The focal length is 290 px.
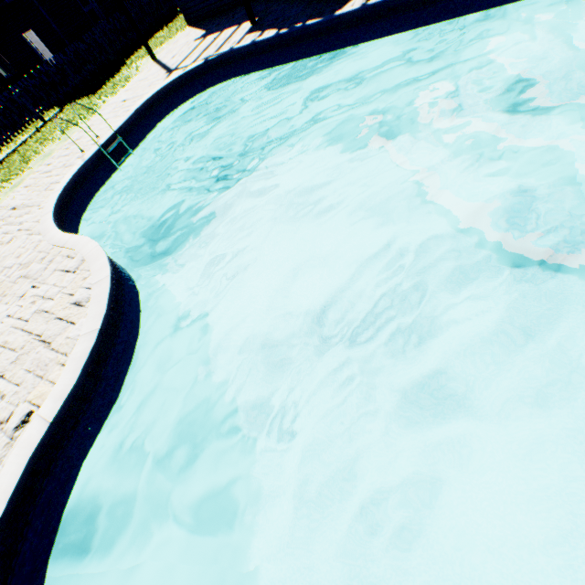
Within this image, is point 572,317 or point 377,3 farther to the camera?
point 377,3

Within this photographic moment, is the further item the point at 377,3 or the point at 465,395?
the point at 377,3

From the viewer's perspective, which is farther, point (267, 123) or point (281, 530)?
point (267, 123)

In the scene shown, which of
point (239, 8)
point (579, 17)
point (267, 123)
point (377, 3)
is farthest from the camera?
point (239, 8)

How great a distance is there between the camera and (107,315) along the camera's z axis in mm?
3988

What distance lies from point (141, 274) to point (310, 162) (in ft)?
19.6

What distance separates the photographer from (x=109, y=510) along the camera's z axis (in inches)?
152

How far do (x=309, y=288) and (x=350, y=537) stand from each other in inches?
162

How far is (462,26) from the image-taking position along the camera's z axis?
21.8ft

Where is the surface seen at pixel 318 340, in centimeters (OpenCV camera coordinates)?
(49, 90, 551)

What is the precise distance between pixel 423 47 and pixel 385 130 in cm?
193

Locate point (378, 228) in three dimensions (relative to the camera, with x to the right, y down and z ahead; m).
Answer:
(1.92, -1.43, 6.49)

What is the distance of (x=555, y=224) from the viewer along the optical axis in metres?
4.94

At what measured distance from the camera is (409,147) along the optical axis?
7234 mm

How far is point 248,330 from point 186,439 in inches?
89.1

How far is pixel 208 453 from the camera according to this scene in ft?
16.6

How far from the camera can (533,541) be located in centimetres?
329

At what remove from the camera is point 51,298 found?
4.67 meters

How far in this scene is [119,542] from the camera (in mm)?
3879

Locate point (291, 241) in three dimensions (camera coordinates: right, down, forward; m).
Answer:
(-0.03, -1.25, 7.18)

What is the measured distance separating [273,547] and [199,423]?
2.27 meters

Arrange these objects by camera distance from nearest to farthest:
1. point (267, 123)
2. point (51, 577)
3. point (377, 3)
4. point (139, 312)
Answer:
point (51, 577), point (139, 312), point (377, 3), point (267, 123)

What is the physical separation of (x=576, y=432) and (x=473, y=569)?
207 centimetres
